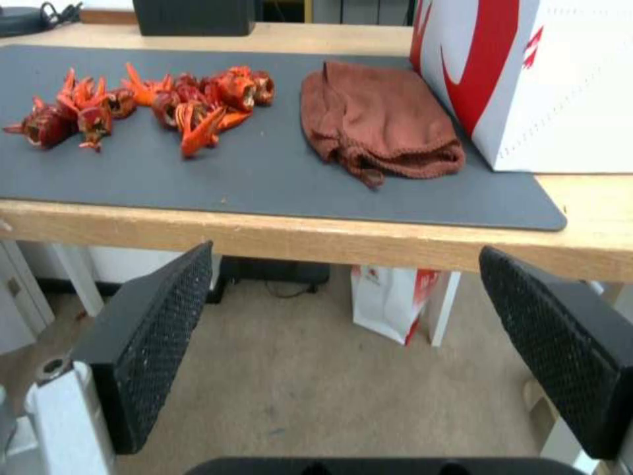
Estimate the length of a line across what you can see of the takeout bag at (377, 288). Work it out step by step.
Real size ≈ 25.3 cm
Edge pixels: (352, 278), (423, 309)
Apparent size = √((423 - 352)² + (309 - 278)²) = 77 px
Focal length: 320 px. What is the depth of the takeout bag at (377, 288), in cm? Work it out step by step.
Distance from the camera = focal length · real size / apparent size = 320 · 25.3 / 77 = 105.1 cm
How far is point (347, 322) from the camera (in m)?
1.199
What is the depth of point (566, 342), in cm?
8.0
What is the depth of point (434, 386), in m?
1.034
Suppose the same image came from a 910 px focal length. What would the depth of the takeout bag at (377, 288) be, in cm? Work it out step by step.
Distance from the camera = focal length · real size / apparent size = 910 · 25.3 / 77 = 299.0 cm
